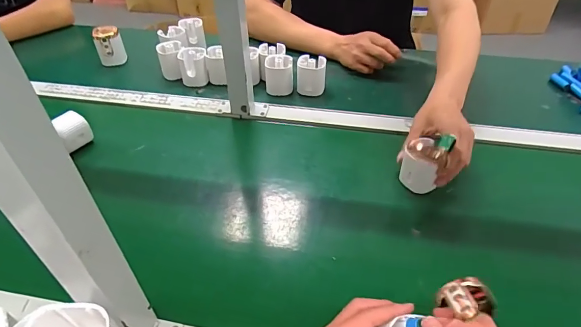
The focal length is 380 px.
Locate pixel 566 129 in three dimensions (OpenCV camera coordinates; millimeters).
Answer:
(535, -67, 734)

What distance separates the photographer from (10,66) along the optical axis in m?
0.204

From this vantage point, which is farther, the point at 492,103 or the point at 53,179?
the point at 492,103

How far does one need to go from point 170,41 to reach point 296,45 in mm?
283

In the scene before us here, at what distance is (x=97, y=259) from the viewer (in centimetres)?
30.1

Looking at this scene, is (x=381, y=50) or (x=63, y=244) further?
(x=381, y=50)

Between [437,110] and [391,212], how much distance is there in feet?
0.597

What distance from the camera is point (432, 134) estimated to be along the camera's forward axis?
586 millimetres

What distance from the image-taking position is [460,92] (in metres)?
0.636

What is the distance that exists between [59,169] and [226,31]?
0.421 m

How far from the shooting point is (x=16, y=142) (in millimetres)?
214

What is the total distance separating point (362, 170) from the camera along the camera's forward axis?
24.64 inches

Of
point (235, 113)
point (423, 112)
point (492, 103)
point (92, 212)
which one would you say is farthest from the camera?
point (492, 103)

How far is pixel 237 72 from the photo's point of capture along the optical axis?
26.02 inches

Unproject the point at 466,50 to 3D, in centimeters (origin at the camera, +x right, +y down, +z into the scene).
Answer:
(31.6, -20.3, 67.9)

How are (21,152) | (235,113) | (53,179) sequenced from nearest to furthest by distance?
1. (21,152)
2. (53,179)
3. (235,113)

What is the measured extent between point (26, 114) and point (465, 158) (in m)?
0.532

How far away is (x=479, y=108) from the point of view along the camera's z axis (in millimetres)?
817

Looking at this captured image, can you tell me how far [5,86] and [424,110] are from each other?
0.560 meters

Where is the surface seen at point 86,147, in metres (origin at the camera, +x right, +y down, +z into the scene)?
(-0.356, -0.027, 0.660)

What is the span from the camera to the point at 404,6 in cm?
103.2

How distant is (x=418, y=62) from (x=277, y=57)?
32.9 cm

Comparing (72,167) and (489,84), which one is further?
(489,84)
